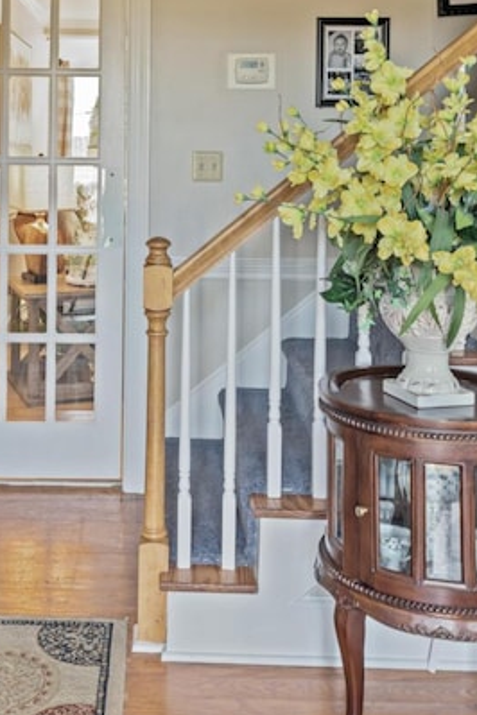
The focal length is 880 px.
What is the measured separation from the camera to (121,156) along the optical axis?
10.7 feet

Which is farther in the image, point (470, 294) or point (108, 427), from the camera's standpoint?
point (108, 427)

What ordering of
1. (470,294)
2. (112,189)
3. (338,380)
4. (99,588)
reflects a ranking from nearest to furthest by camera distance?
(470,294) < (338,380) < (99,588) < (112,189)

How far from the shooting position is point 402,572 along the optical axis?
1.89 meters

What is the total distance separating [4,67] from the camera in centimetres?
315

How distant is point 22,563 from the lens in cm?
286

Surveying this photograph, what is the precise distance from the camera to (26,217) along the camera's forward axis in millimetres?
3301

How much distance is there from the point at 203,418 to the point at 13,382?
0.74 meters

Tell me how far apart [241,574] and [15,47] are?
2026 mm

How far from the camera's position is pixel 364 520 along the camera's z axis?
1900 millimetres

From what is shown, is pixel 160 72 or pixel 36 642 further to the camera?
pixel 160 72

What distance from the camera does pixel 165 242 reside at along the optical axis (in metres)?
2.18

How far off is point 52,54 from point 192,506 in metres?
1.72

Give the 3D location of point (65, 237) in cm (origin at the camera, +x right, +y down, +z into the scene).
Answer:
(-66, -46, 333)

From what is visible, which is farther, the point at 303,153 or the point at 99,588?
the point at 99,588

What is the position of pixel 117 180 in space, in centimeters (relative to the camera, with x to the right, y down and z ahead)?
(-46, -67, 329)

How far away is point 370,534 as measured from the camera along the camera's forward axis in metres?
1.90

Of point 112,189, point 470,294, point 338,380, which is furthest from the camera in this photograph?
point 112,189

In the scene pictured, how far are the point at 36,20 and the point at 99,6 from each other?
0.81 ft

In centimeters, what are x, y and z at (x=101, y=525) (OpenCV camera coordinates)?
(-48, 56, 318)

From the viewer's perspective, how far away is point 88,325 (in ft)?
11.2

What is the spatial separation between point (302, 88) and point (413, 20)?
49 cm

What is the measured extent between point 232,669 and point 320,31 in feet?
7.01
